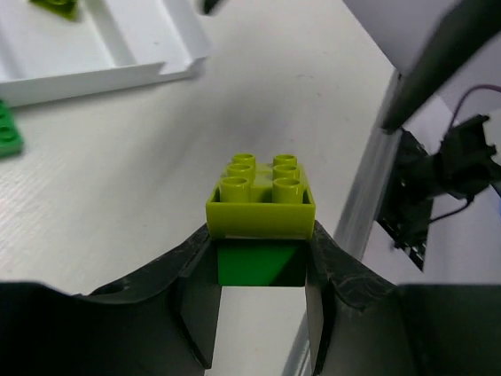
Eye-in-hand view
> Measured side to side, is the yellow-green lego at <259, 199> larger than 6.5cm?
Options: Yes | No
No
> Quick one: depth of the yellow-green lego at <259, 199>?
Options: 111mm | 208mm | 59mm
111mm
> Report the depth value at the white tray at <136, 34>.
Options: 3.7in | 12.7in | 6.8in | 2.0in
12.7in
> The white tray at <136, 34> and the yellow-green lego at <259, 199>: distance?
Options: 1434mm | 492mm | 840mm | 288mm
288mm
